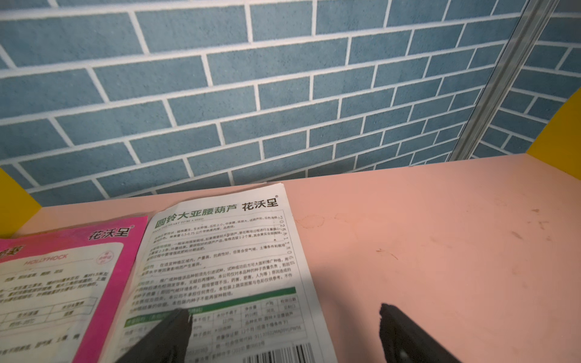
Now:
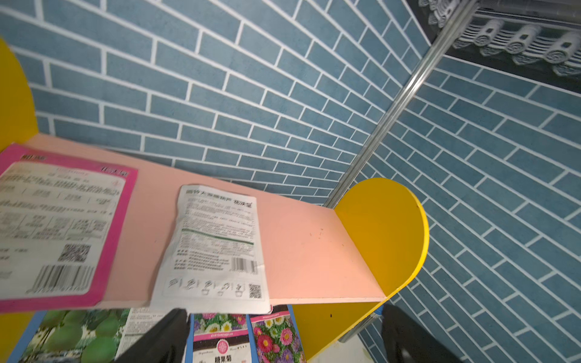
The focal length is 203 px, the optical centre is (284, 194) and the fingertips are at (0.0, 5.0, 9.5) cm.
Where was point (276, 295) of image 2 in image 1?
out of view
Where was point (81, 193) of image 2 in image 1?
[42, 300]
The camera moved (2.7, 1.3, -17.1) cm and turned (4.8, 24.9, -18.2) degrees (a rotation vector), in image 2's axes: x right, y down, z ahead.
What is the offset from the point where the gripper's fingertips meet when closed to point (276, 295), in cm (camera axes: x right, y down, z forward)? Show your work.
Match in image 1: out of view, so can't triangulate
Estimated depth ≈ 24.1 cm
Right of the camera ≈ -0.9 cm
Down from the camera ≈ 11.2 cm
Offset = (right, down, depth) - fingertips = (-0.9, 11.2, 24.1) - (0.0, 5.0, 9.5) = (-0.9, 6.2, 14.6) cm
Between the fingers? no
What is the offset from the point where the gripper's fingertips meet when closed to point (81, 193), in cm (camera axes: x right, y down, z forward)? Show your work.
Match in image 1: (42, 300)
Lens distortion: small
Without the rotation = (42, 300) rotated by (-4.8, -24.9, 18.2) degrees = (-642, 267)
Disparity in x = -642 - 81 = -723 px
Pixels from centre = -642 - 284 = -926 px
Depth = (focal length · move right - pixels from centre · move ahead) / disparity = (203 · 2.7 - (-926) · (-17.1)) / (-723) = (548.1 - 15834.6) / (-723) = -15286.5 / (-723) = 21.1 cm
Right of the camera = (x - centre x) · depth / focal length = (81 - 284) · 21.1 / 203 = -21.1 cm
Down from the camera = (y - centre y) · depth / focal length = (193 - 194) · 21.1 / 203 = -0.1 cm
Offset = (right, down, depth) - fingertips = (-21.1, -0.1, 21.1) - (0.0, 5.0, 9.5) = (-21.1, -5.1, 11.6) cm
Between the fingers? no
